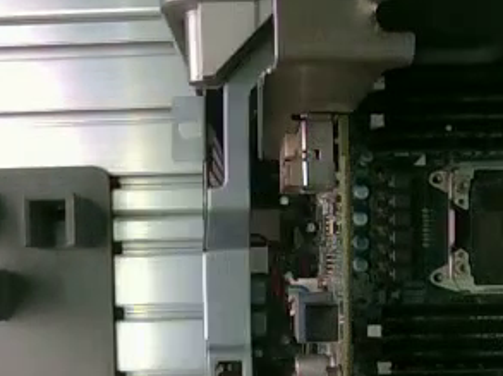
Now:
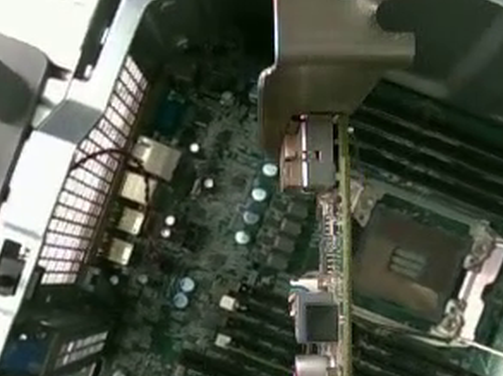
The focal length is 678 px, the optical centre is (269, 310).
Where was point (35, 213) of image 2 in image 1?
[236, 329]
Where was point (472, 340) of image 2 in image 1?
out of view
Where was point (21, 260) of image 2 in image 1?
out of view
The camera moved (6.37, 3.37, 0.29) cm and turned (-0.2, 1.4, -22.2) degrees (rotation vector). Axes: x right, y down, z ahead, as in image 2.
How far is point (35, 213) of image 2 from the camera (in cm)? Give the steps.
Match in image 1: (236, 329)
Lens distortion: small
Without the rotation = (236, 329) rotated by (0.2, -1.4, 22.2) degrees = (215, 310)
Disparity in x = 215 − 35 = 180 px
Pixels from centre = 215 − 269 = -54 px
Depth = (focal length × move right − pixels from centre × move ahead) ÷ disparity = (678 × 6.37 − (-54) × 0.29) ÷ 180 = (4318.86 − (-15.66)) ÷ 180 = 4334.52 ÷ 180 = 24.1 cm
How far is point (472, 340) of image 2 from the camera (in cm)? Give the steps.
Match in image 1: out of view, so can't triangulate
Depth ≈ 38.1 cm
